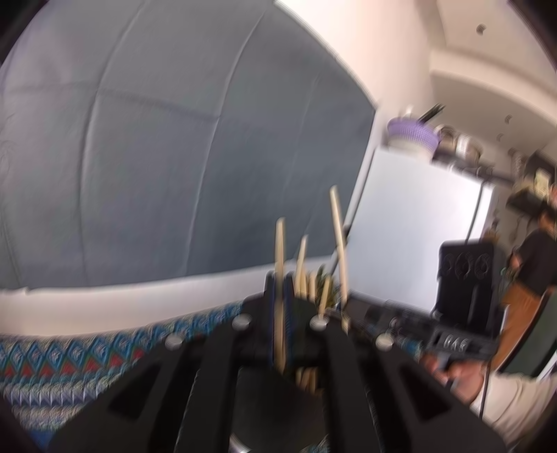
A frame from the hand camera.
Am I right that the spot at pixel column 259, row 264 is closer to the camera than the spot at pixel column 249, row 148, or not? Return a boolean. false
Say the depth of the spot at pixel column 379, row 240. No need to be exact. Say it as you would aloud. seventy-seven centimetres
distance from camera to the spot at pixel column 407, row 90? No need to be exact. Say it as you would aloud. eighty-seven centimetres
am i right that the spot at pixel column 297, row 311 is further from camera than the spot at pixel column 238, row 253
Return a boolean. false
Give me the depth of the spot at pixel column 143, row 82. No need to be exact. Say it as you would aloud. twenty centimetres
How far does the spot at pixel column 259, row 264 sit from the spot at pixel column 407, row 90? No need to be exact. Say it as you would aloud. one hundred twenty-two centimetres
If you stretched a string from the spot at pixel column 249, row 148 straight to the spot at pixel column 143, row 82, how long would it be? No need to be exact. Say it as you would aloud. twenty-three centimetres
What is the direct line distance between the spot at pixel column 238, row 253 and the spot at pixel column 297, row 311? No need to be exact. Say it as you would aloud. forty centimetres
